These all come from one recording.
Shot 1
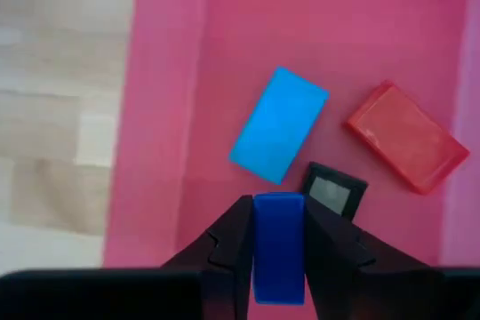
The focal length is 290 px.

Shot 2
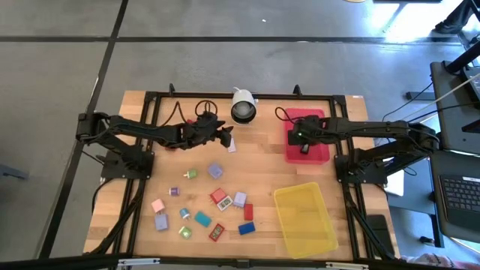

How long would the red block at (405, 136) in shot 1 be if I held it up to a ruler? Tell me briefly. I'd put the red block at (405, 136) in shot 1 at 0.06 m.
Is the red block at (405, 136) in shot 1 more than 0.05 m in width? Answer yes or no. No.
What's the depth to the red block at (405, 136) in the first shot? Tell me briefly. 0.16 m, roughly.
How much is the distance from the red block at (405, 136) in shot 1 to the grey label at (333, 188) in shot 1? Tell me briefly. It's about 0.05 m.
